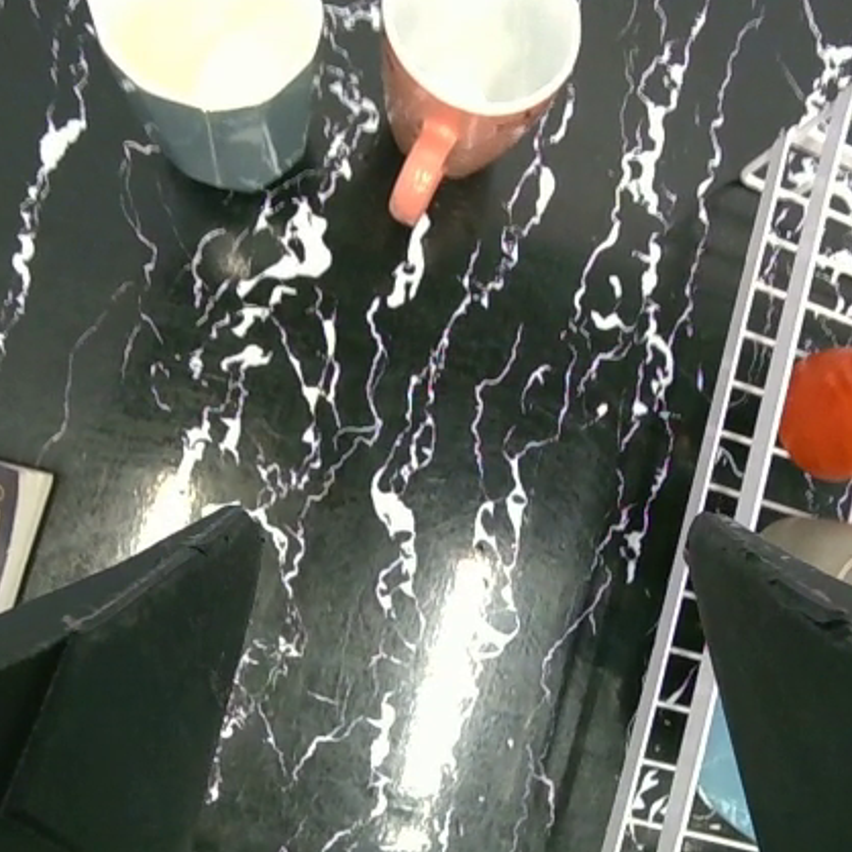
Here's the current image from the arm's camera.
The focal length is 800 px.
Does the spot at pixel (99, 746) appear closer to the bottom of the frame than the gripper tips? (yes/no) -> yes
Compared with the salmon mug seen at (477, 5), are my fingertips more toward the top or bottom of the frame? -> bottom
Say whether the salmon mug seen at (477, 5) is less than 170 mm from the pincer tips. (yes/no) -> no
